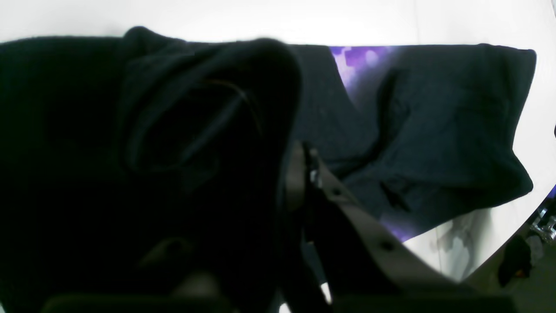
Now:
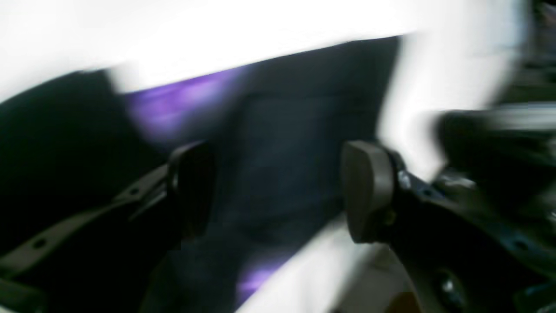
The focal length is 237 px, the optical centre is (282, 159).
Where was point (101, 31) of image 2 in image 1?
out of view
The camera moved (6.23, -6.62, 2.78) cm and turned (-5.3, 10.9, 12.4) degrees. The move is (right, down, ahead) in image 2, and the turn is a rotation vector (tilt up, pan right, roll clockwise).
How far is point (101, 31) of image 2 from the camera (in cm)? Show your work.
Same point in image 1: out of view, so can't triangulate
Estimated depth ≈ 13.5 cm
